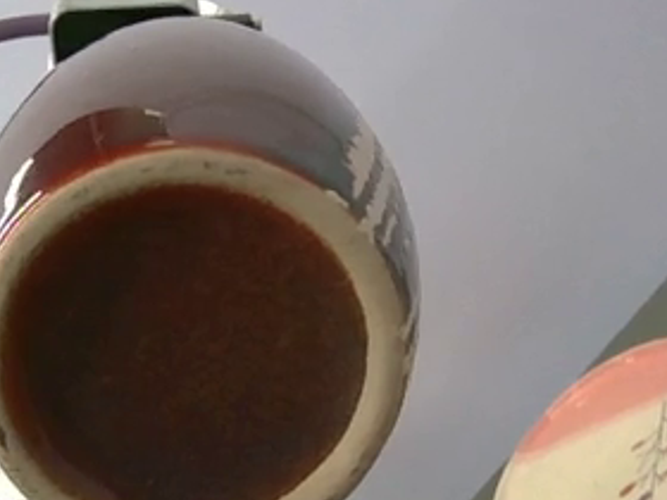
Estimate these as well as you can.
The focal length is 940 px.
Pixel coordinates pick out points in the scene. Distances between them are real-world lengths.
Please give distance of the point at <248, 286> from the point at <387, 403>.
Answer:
1.8 centimeters
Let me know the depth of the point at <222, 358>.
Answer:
9.2 centimeters
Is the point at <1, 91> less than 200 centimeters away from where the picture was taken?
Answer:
Yes
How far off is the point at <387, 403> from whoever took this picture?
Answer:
9.3 centimeters
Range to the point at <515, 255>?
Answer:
83.0 centimeters
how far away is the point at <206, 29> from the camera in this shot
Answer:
10.9 centimeters
